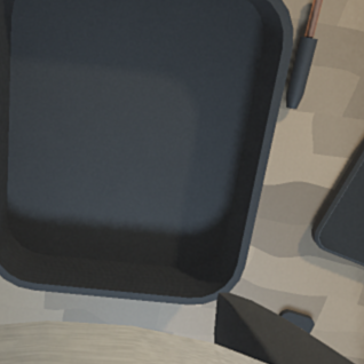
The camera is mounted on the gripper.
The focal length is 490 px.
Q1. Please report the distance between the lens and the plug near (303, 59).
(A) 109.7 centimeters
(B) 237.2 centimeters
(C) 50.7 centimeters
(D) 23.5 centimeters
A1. D

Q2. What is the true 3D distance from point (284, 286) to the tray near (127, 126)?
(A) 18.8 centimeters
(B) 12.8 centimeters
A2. B

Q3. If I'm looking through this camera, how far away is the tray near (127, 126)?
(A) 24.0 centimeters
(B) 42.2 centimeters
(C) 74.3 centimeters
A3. A

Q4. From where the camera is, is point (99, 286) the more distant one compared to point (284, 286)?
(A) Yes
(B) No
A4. B

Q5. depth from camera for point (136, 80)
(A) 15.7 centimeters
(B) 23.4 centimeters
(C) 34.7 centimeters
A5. B

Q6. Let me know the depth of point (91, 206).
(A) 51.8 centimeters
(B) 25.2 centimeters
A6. B

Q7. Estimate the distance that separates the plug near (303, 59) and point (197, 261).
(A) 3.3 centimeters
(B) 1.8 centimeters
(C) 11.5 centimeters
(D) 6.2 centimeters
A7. C

